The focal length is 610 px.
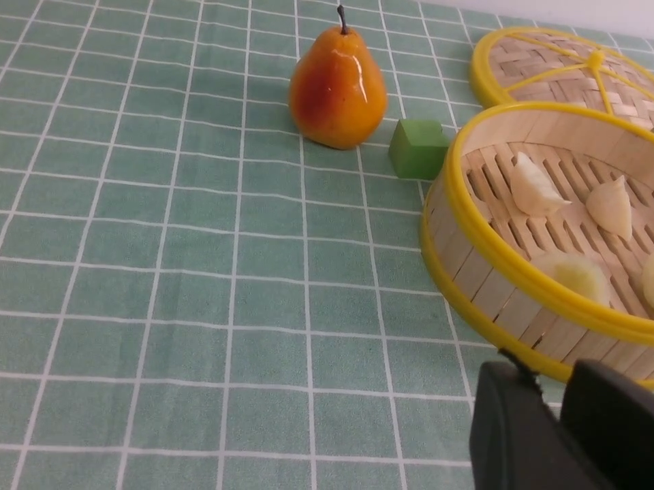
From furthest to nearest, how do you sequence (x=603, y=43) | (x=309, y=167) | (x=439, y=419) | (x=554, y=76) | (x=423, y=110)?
(x=603, y=43) → (x=554, y=76) → (x=423, y=110) → (x=309, y=167) → (x=439, y=419)

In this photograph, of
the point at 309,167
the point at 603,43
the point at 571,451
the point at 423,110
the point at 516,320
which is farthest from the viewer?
the point at 603,43

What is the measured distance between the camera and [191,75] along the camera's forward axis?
21.23 inches

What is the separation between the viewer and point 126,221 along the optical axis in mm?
407

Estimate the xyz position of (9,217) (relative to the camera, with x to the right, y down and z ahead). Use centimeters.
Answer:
(-20.4, -1.8, 39.1)

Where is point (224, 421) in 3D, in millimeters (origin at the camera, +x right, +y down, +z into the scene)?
(-55, 94, 325)

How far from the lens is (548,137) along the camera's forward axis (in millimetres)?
514

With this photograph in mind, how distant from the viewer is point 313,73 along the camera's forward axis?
466 mm

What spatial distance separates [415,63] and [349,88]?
7.67 inches

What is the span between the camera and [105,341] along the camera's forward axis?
344 millimetres

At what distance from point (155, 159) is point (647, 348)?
346mm

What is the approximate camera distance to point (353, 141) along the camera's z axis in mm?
493

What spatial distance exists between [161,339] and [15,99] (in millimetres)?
252

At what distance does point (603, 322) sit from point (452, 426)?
10.2 centimetres

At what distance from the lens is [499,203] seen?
454mm

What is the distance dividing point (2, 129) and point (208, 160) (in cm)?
15.0

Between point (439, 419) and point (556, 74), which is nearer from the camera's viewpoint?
point (439, 419)

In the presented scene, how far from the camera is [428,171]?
0.495 metres

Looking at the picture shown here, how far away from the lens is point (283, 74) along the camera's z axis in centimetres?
56.9

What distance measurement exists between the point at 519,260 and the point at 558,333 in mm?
49

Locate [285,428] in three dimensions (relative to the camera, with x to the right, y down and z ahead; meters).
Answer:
(-0.022, 0.099, 0.329)

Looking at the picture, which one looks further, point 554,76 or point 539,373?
point 554,76
